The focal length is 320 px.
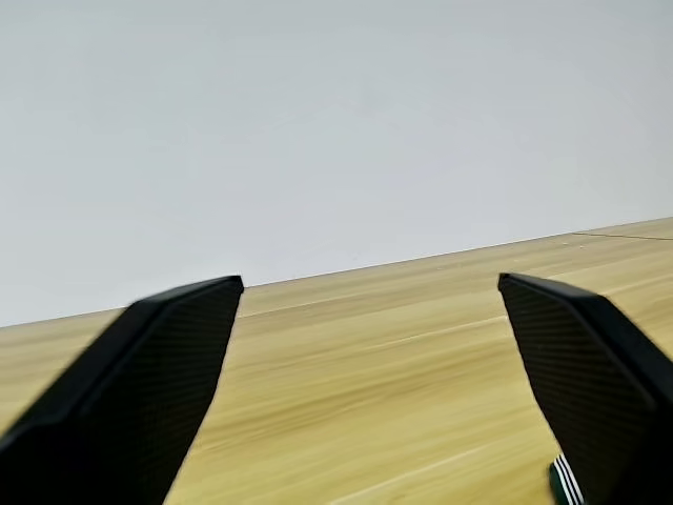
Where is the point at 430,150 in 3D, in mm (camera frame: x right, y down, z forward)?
(181, -255, 680)

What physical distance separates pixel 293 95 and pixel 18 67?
0.424 m

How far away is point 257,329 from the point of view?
1.582ft

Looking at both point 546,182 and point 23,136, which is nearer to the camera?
point 23,136

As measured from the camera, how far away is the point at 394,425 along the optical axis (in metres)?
0.274

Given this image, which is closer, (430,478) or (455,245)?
(430,478)

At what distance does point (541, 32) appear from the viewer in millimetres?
672

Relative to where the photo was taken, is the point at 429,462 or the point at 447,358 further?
the point at 447,358

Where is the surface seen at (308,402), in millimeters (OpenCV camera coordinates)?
(-36, 130, 314)

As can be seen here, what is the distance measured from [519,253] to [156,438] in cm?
78.5

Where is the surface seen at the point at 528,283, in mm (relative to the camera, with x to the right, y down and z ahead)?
(47, 3, 82)

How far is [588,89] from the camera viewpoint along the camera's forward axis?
28.66 inches

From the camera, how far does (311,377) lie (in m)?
0.350

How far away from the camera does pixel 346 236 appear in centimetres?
68.6

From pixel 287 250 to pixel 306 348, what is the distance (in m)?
0.298

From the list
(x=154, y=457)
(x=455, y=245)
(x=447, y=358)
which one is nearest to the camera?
(x=154, y=457)

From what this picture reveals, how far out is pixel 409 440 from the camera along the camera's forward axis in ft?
0.845

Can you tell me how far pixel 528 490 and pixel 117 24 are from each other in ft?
2.518

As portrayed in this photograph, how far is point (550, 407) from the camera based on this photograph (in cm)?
7.6

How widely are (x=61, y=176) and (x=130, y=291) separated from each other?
0.219 metres

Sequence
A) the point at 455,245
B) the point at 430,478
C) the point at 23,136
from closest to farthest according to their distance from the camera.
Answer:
the point at 430,478 → the point at 23,136 → the point at 455,245

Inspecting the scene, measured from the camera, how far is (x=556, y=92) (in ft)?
2.335

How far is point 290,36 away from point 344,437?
63.8 cm
